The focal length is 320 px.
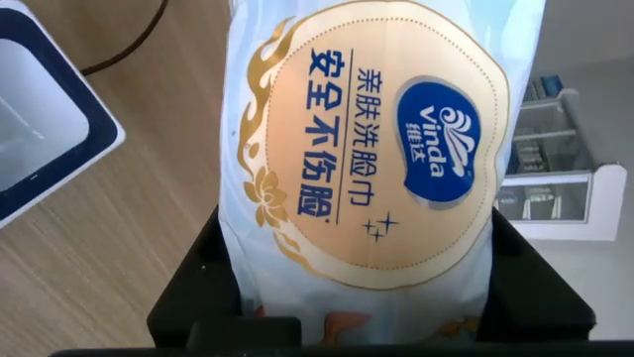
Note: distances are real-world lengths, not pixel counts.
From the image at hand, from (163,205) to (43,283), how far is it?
112mm

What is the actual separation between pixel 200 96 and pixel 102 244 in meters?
0.183

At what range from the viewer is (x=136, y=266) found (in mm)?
297

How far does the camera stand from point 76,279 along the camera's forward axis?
9.98 inches

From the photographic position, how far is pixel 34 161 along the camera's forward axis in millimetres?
222

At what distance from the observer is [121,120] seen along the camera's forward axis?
286 mm

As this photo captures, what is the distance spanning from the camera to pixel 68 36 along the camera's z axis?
0.250 m

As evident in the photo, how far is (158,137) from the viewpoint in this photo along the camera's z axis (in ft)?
1.044

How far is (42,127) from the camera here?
0.718ft

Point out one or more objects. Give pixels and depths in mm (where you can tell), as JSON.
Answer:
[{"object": "pack", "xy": [371, 160]}, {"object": "scanner", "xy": [40, 129], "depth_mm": 220}]

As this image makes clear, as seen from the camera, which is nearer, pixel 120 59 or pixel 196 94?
pixel 120 59

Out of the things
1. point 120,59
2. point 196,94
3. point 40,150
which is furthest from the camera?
point 196,94

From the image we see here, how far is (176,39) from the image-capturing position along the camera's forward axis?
1.109ft

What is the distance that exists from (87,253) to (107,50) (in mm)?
172

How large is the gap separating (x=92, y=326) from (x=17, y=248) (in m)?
0.087

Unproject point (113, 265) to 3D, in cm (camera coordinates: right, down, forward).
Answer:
(-17.5, 7.5, 27.8)

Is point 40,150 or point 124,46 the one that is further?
point 124,46

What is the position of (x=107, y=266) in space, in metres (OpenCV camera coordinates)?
(-0.178, 0.075, 0.274)
